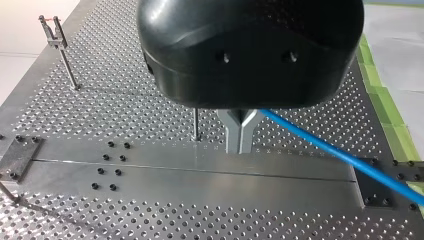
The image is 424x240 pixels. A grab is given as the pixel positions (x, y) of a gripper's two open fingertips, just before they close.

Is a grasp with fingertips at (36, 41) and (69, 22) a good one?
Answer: Yes

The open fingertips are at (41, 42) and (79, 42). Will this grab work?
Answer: No

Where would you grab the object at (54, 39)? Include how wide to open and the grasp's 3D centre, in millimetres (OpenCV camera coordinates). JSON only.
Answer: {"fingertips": [[40, 36], [68, 29]], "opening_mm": 53, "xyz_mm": [-307, -184, 583]}

